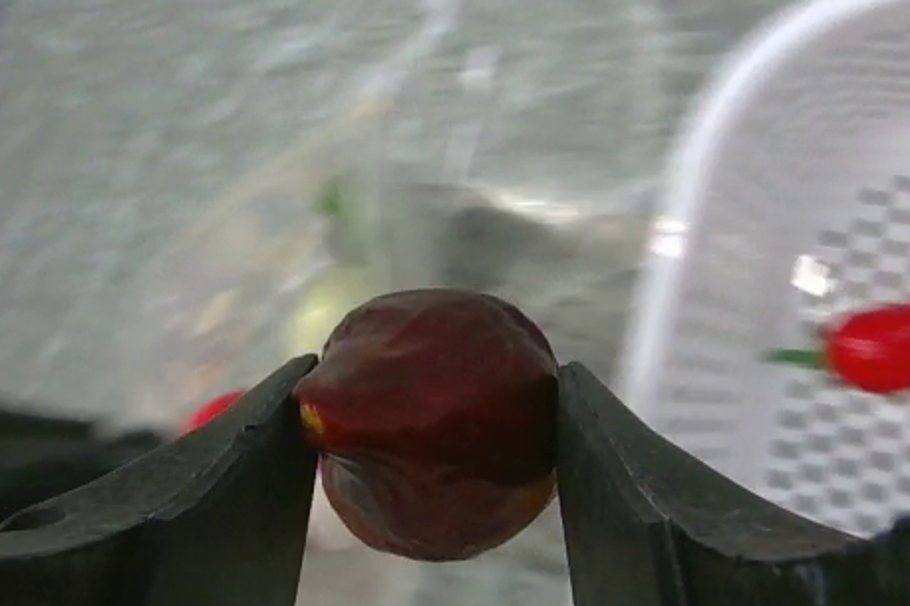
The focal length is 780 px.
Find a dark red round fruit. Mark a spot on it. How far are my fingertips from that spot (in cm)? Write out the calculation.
Where the fingertips would meet: pixel (435, 379), depth ≈ 14.9 cm
Dark red round fruit: pixel (434, 475), depth ≈ 12.3 cm
Ahead = object depth − fingertip depth = 12.3 − 14.9 = -2.6 cm
Right of the fingertips ≈ 0.1 cm
Down from the fingertips ≈ 1.2 cm
Total distance = √(ahead² + right² + down²) = √((-2.6)² + 0.1² + 1.2²) = 2.9 cm
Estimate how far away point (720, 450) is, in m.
0.293
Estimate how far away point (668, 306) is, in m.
0.248
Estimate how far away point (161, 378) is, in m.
0.511
